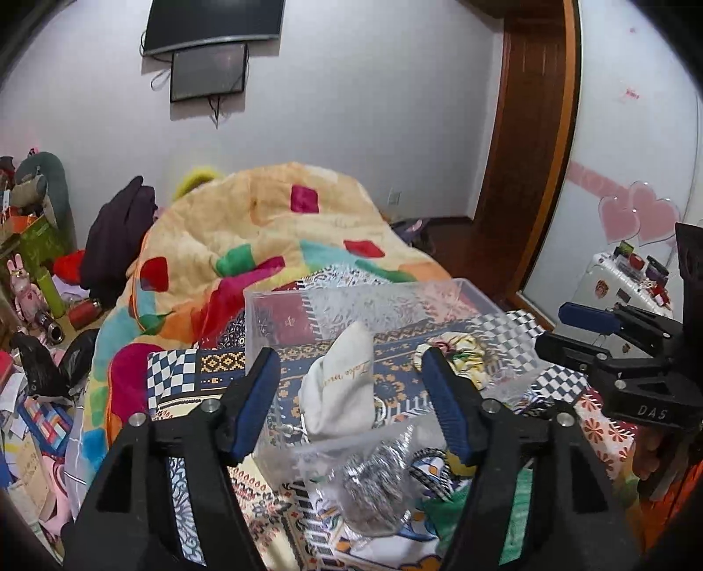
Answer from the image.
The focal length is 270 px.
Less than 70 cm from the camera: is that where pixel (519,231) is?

No

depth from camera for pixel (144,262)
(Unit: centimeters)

Approx. 51.4 cm

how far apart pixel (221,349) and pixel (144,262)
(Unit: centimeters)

Approx. 45.4 cm

